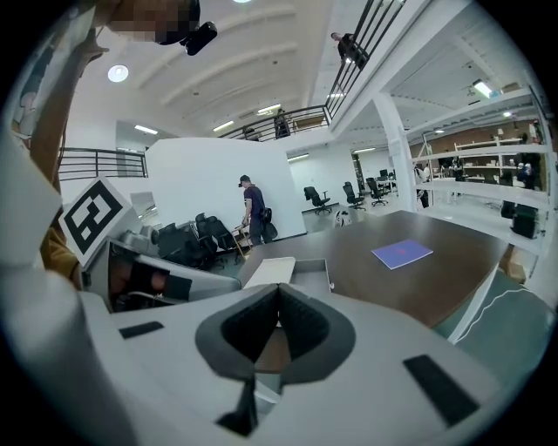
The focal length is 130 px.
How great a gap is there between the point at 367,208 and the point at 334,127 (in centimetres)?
304.2

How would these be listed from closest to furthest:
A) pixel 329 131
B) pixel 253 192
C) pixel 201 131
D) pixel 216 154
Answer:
1. pixel 253 192
2. pixel 216 154
3. pixel 329 131
4. pixel 201 131

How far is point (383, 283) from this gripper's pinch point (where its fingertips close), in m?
0.42

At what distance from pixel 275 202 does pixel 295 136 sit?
273.6cm

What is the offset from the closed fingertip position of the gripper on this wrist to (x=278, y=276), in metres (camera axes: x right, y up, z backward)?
(0.011, -0.136, -0.312)

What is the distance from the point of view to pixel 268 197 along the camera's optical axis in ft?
9.65

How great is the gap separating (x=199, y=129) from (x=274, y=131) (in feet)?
16.36

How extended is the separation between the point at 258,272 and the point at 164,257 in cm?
262.7

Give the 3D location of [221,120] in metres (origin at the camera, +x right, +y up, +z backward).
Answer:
(-3.127, 5.621, -6.024)

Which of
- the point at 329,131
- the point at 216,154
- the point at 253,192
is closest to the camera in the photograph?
the point at 253,192

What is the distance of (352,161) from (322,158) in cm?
144.6

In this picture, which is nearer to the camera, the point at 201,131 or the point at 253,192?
the point at 253,192

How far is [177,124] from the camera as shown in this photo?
446.9 centimetres

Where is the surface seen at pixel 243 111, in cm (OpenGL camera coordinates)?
(-182.7, 592.7, -578.7)

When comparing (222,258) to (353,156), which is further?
(353,156)

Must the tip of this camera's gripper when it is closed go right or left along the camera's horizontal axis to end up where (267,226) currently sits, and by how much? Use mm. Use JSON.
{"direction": "left", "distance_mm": 178}

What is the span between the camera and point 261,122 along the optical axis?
13.371 ft

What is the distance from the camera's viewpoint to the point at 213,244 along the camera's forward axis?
252.5 centimetres

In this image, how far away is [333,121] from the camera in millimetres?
3374

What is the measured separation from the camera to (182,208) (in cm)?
311.7

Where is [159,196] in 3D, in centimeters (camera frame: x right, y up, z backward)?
(-352.3, 71.0, -309.7)

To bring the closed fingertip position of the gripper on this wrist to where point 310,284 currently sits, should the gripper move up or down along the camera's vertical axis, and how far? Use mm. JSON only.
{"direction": "down", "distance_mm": 180}

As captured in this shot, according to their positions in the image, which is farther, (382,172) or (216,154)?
(382,172)

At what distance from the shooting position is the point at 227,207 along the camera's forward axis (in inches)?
119.76

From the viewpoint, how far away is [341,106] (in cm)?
260.1

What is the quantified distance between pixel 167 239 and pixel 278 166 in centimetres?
276.0

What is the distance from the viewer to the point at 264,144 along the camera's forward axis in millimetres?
2680
